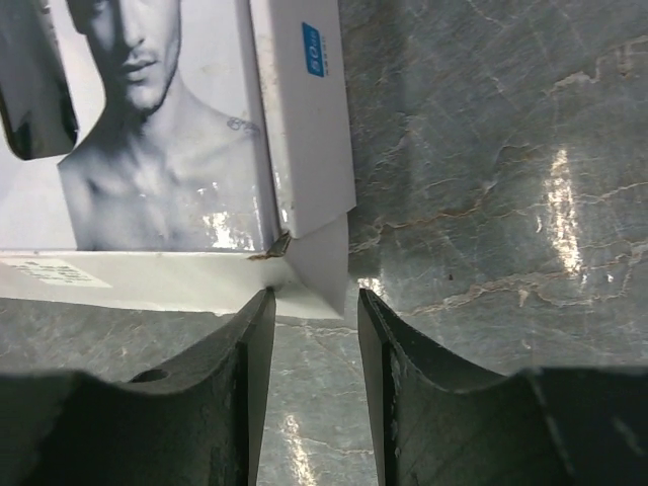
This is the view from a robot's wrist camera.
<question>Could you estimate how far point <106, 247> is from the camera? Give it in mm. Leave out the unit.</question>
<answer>147</answer>
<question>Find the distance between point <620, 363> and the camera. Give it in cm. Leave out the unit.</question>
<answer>14.9</answer>
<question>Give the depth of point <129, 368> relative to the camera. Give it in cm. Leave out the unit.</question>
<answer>27.8</answer>
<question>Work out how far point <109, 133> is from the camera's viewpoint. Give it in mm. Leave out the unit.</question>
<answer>133</answer>
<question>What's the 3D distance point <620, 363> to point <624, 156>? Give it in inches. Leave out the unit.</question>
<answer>3.1</answer>
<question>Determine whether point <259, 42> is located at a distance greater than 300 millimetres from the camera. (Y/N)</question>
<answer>N</answer>
